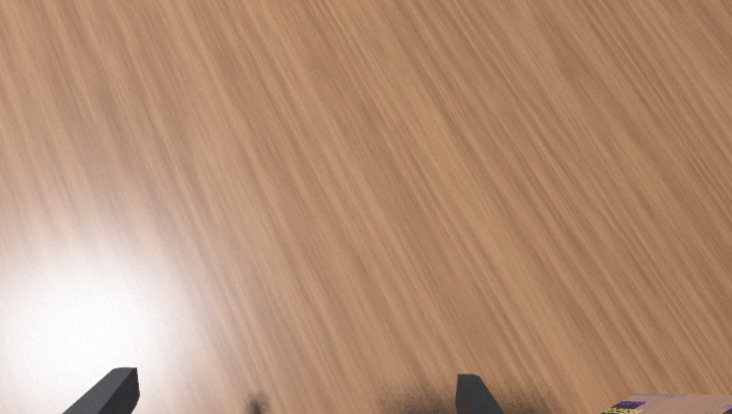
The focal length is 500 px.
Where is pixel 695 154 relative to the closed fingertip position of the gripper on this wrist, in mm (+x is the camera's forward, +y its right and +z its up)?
(139, 172, 61)

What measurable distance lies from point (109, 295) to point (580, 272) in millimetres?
179

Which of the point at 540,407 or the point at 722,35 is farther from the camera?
the point at 722,35

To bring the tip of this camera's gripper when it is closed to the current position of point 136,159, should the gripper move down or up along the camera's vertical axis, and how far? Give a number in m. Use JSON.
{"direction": "up", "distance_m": 0.053}

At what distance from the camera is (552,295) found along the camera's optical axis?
0.653 ft

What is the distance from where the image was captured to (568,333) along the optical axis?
195 mm

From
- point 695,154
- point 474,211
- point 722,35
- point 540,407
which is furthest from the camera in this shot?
point 722,35

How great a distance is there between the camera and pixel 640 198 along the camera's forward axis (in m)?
0.223

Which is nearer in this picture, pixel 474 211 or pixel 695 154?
pixel 474 211

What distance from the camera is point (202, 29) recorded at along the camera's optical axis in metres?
0.208

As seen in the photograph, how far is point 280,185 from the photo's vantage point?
0.192 meters

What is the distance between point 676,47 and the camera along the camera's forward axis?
0.261 meters

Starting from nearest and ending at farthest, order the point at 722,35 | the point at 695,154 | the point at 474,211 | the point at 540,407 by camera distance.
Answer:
the point at 540,407, the point at 474,211, the point at 695,154, the point at 722,35

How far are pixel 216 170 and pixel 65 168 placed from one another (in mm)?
52

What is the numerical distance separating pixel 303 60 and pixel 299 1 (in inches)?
1.24

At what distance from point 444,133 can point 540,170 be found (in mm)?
46

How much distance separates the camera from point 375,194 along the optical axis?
198mm

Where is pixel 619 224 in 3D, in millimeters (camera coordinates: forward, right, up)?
(217, 110, -8)

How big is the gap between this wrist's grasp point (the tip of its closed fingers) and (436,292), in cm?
9.9

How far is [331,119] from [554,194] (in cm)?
10.1

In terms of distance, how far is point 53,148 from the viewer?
17.9 centimetres

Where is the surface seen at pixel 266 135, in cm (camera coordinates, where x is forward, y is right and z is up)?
(19.8, -4.0, 2.8)

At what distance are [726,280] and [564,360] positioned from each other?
0.296ft

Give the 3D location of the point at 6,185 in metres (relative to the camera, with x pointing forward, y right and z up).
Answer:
(0.172, -0.125, 0.008)

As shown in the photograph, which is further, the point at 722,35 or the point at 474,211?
the point at 722,35

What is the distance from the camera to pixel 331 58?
0.708 ft
